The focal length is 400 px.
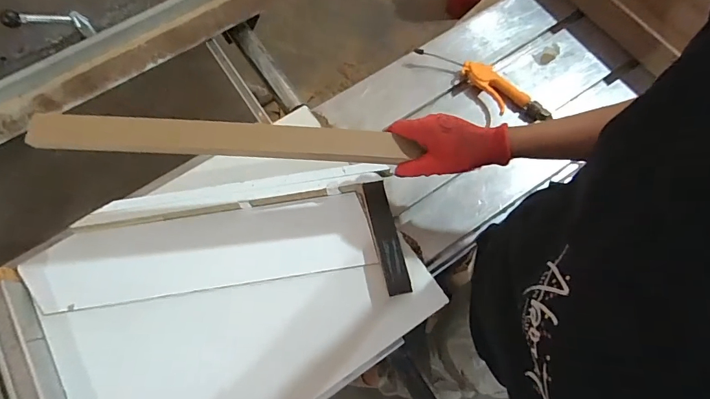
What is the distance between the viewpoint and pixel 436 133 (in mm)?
528

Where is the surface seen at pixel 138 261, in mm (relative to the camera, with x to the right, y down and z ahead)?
(-350, 100, 641)

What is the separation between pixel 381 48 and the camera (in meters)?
1.772

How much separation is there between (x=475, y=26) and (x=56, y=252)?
85.6 centimetres

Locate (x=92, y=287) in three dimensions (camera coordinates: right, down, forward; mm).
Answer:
(-413, 138, 626)

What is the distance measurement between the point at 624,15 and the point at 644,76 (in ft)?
0.380

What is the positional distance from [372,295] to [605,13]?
2.241 ft

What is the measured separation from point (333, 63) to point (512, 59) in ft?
3.570

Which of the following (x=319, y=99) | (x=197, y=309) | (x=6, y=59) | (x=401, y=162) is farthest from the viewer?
(x=319, y=99)

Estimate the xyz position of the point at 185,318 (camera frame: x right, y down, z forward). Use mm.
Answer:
(-261, 183, 611)

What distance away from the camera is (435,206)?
0.680 m

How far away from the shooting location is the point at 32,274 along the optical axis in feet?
2.056

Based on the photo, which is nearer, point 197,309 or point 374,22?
point 197,309

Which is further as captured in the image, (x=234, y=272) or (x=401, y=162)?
(x=234, y=272)

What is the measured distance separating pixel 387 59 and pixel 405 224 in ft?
4.183

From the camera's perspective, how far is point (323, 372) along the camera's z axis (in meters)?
0.578

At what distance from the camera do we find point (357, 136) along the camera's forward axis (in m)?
0.544

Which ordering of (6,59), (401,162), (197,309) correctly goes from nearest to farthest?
1. (401,162)
2. (197,309)
3. (6,59)

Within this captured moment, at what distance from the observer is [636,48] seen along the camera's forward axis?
0.737 metres

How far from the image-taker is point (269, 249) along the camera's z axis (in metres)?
0.641

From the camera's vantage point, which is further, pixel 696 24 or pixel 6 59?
pixel 6 59

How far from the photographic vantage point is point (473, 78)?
2.408 ft

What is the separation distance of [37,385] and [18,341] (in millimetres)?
71
